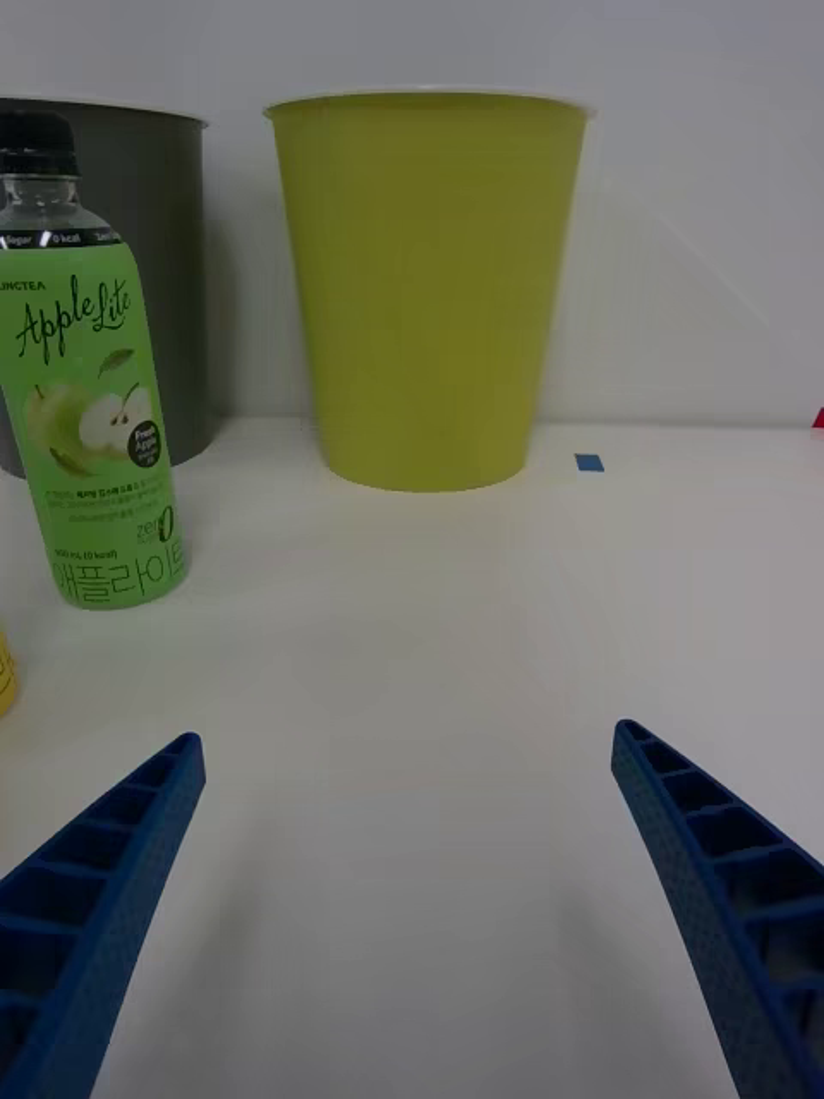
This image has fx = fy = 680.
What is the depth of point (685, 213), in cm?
51.9
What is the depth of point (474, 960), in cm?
17.8
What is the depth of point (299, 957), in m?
0.179
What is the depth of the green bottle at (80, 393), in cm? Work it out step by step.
True span ≈ 19.3 cm
Opposite edges: (40, 149), (115, 608)
Apparent span = √((115 − 40)² + (608 − 149)²) = 465 px
Distance from the camera = focal length × true span ÷ apparent span = 680 × 19.3 ÷ 465 = 28.2 cm
